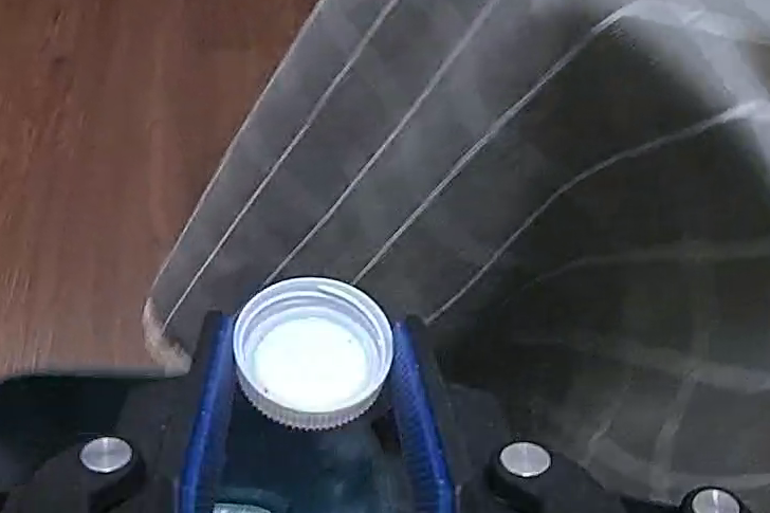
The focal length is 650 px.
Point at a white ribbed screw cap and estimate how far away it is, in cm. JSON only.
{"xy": [311, 351], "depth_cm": 12.1}
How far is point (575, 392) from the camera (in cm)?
20.9
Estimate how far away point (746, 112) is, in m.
0.121
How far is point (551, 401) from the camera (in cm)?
22.8
